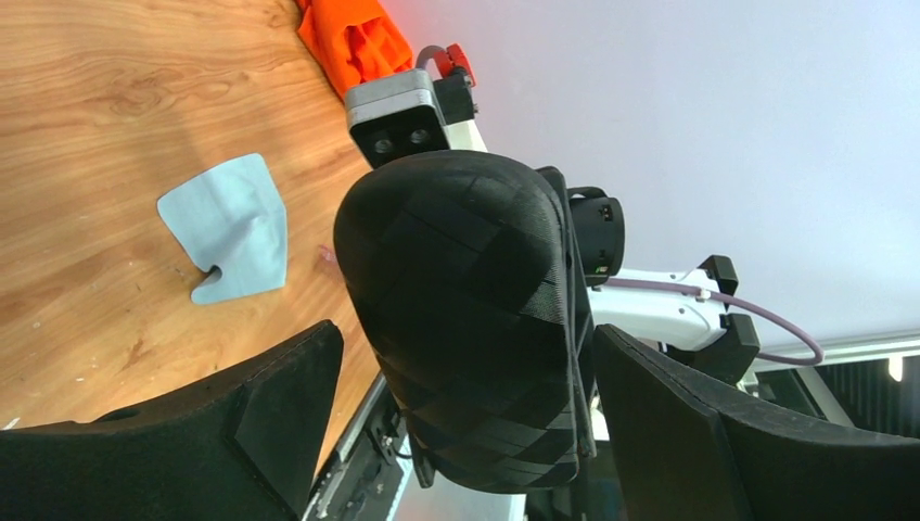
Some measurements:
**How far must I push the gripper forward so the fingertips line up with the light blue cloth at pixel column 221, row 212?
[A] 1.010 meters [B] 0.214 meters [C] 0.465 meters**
B

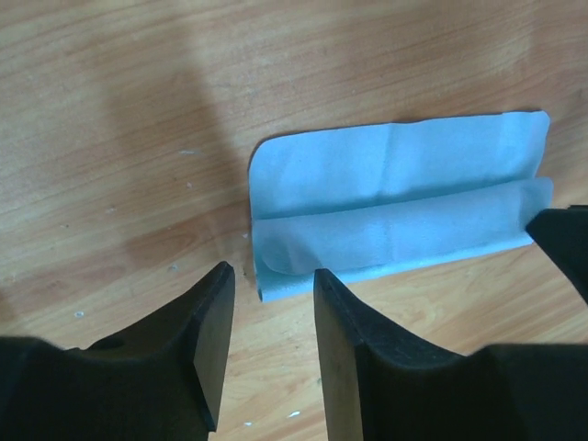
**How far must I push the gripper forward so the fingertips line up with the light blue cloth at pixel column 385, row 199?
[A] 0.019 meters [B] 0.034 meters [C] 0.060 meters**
B

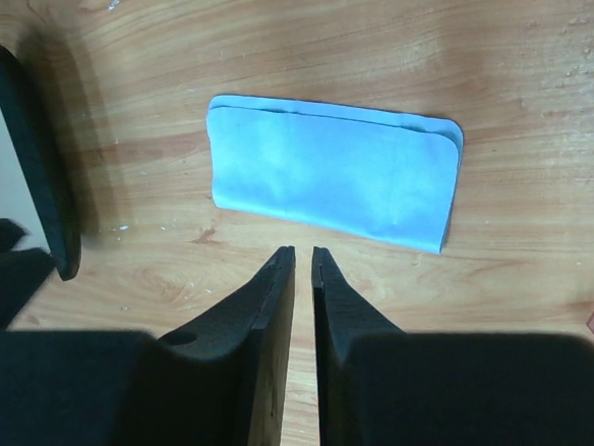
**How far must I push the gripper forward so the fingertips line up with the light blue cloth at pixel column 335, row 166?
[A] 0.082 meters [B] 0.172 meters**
A

